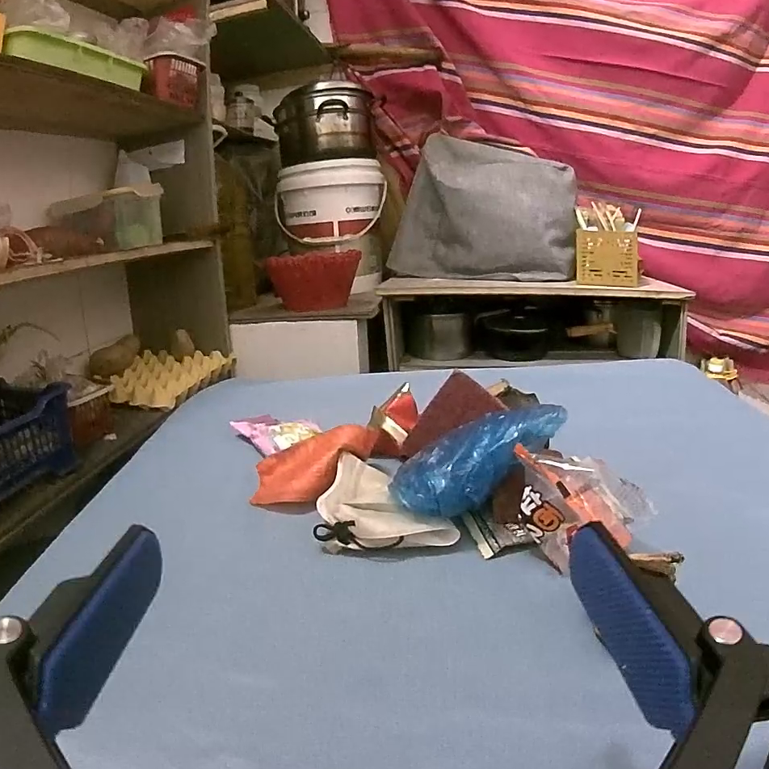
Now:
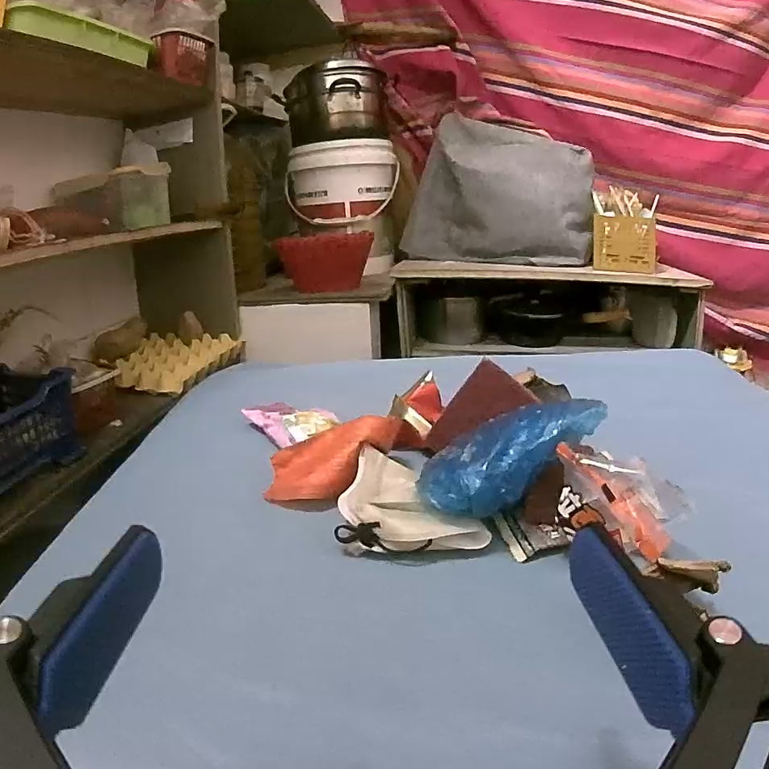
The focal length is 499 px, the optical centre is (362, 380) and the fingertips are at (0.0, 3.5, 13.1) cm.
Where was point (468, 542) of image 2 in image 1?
[437, 539]
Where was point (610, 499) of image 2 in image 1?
[565, 495]
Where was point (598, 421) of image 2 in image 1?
[558, 424]
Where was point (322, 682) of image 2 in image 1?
[300, 666]
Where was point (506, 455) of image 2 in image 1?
[470, 457]
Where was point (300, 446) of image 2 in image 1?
[283, 454]
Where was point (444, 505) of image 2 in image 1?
[414, 505]
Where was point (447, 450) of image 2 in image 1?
[419, 455]
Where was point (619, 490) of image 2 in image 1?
[574, 487]
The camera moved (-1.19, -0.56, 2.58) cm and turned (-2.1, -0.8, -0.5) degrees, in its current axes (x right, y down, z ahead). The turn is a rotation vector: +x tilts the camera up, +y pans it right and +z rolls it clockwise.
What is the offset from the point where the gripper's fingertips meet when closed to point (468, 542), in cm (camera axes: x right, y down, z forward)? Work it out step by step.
In image 1: (437, 539)
Lens distortion: too large to triangulate
Depth by eye ≈ 29.1 cm
Right of the camera ≈ 6.6 cm
Down from the camera ≈ 10.0 cm
From the fingertips = (right, down, depth) − fingertips = (6.6, 10.0, 29.1) − (0.0, 3.5, 13.1) = (6.6, 6.5, 16.0) cm
Between the fingers? no
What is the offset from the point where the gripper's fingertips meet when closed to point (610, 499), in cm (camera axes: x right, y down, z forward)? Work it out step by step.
In image 1: (565, 495)
Lens distortion: too large to triangulate
Depth by eye ≈ 22.6 cm
Right of the camera ≈ 12.6 cm
Down from the camera ≈ 6.0 cm
From the fingertips = (right, down, depth) − fingertips = (12.6, 6.0, 22.6) − (0.0, 3.5, 13.1) = (12.6, 2.5, 9.5) cm
Between the fingers? no
